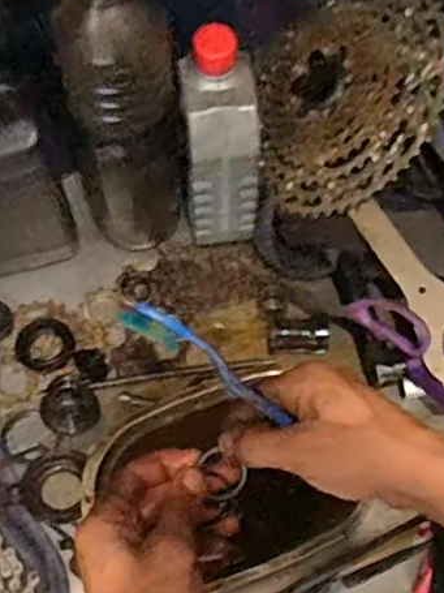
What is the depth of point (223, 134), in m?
0.570
